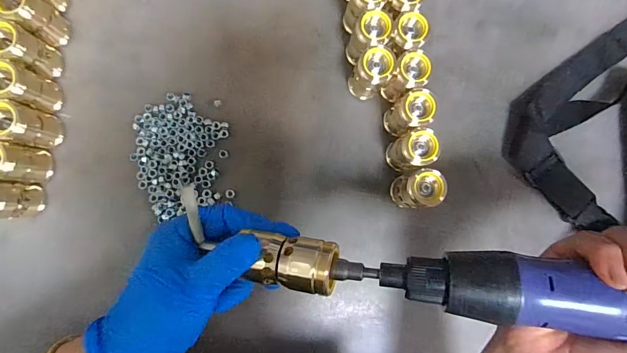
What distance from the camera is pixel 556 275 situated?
0.627 feet

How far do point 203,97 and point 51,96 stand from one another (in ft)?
0.437

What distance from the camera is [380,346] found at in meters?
0.385

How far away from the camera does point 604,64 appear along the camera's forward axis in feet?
1.290

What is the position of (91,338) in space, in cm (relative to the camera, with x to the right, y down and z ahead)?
(-13.0, 9.5, 22.2)

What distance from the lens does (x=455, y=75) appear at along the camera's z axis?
1.286 ft

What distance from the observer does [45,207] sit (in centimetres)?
36.1

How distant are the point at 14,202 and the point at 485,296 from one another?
0.354m

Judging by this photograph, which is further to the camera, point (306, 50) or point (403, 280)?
point (306, 50)

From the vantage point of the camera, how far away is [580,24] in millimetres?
394

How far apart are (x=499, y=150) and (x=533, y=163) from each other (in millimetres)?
35

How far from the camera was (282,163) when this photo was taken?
1.175 feet

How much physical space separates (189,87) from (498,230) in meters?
0.334

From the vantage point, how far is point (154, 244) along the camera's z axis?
243mm

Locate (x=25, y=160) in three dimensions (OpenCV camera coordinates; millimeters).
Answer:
(-245, -13, 321)

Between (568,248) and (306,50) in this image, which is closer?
(568,248)

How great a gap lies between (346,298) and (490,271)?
0.682ft

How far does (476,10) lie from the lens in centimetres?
39.3

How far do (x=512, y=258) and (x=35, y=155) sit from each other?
37.6 centimetres

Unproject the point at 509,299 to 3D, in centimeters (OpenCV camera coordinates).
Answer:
(9.7, 6.1, 18.9)

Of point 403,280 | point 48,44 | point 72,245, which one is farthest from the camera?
point 72,245

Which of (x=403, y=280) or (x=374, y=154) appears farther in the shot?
(x=374, y=154)

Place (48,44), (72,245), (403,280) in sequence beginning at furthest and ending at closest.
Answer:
1. (72,245)
2. (48,44)
3. (403,280)
